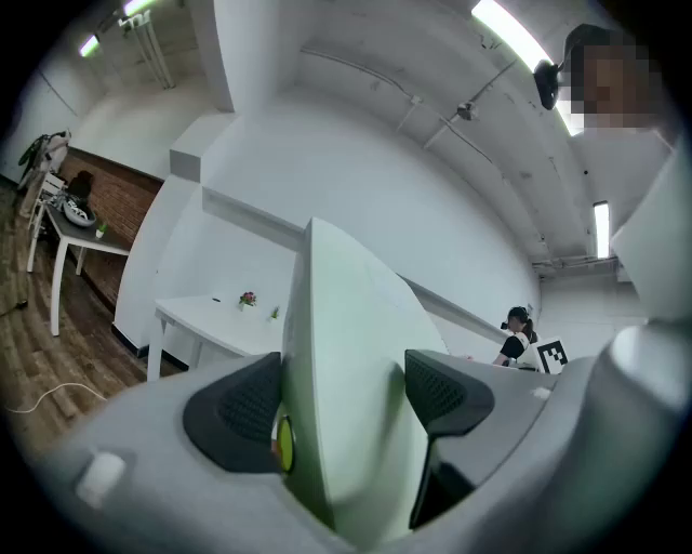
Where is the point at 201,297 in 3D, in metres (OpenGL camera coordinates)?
(-1.066, -0.164, -0.962)

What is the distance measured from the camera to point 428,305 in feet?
5.52

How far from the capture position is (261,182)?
3.669 feet

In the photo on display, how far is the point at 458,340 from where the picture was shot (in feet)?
5.85

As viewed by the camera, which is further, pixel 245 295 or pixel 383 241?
pixel 383 241

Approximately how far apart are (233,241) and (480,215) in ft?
9.67

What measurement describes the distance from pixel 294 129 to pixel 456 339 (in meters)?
2.99

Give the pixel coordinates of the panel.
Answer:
(346, 358)

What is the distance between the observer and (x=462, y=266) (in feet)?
5.36

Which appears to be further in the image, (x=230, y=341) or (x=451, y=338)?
(x=451, y=338)

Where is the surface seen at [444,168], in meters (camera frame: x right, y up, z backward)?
(1.281, 1.394, -1.718)

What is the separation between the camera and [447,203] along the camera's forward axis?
64.89 inches

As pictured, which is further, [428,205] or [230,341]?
[428,205]

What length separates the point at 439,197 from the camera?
1.62m

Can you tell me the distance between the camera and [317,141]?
127.7 cm

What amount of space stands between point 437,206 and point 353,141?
1133mm

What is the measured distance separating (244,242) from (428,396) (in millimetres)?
1488

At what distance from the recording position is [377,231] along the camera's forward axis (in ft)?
4.46
